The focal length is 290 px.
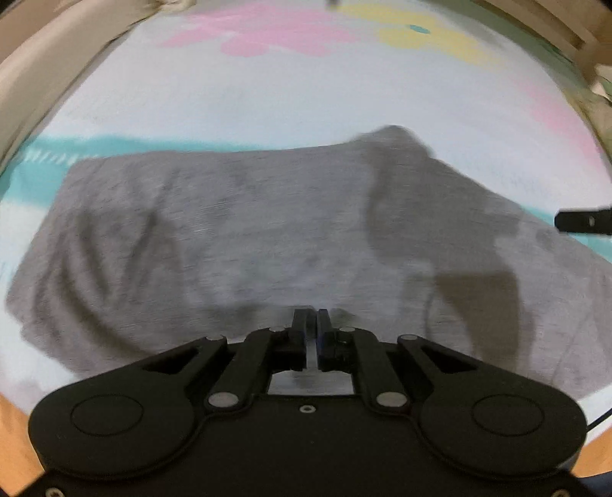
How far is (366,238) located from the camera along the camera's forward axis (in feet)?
0.643

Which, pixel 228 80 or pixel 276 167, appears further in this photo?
pixel 228 80

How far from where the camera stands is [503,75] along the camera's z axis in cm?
37.2

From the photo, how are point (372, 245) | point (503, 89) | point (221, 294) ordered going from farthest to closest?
point (503, 89) → point (372, 245) → point (221, 294)

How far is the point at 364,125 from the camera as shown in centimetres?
23.8

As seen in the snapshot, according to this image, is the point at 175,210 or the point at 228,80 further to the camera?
the point at 228,80

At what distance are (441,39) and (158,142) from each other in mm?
516

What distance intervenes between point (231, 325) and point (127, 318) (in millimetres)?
75

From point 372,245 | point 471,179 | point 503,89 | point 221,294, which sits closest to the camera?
point 221,294

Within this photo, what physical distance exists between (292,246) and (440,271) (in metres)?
0.111

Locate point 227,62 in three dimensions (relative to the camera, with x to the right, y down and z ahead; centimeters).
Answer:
(-9.5, -21.9, 26.3)

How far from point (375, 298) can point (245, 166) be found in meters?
0.131

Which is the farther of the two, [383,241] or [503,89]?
[503,89]

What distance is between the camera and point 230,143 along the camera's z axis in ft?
0.698

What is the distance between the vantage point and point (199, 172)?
0.624 feet

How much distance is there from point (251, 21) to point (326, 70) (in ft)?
0.608

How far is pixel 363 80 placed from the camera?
0.900ft

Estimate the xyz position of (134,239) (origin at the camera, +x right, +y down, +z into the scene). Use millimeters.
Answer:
(-122, -9, 169)

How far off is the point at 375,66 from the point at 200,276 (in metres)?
0.315

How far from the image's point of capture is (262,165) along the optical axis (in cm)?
20.1

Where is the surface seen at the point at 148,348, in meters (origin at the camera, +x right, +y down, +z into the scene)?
(-0.104, 0.061, 0.152)

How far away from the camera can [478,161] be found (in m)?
0.256

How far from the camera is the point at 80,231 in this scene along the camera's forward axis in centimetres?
16.8
